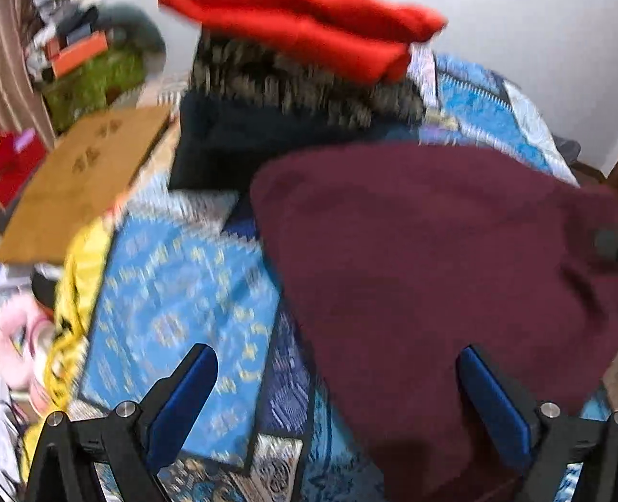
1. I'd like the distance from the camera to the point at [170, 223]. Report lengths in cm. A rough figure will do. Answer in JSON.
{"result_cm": 27}
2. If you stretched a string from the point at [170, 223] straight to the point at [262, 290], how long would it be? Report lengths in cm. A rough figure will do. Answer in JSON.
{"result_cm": 12}
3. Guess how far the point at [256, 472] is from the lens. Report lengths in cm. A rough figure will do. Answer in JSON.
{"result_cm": 16}
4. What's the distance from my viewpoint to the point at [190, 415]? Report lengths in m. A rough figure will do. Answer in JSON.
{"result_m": 0.08}
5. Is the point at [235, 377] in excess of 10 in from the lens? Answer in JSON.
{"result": false}
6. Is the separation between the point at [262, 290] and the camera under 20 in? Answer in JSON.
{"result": true}
